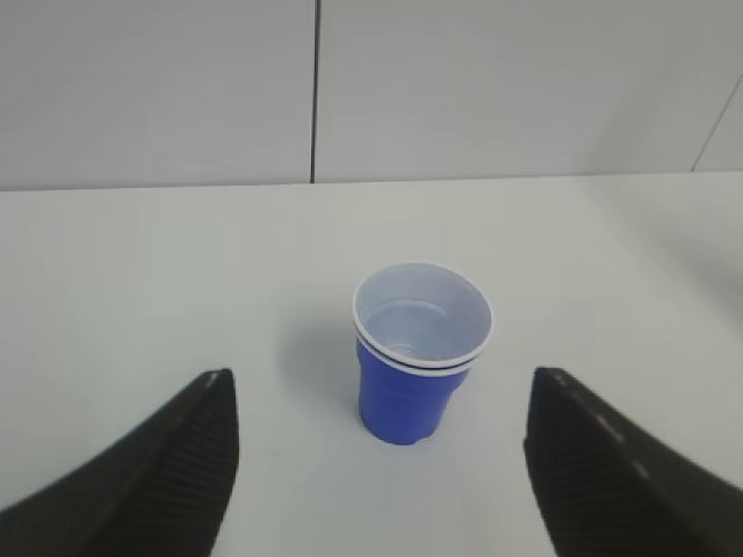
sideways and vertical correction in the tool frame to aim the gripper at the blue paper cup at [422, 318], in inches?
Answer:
right: 1.0 inches, down: 3.0 inches
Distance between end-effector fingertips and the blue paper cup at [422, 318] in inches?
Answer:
8.2 inches
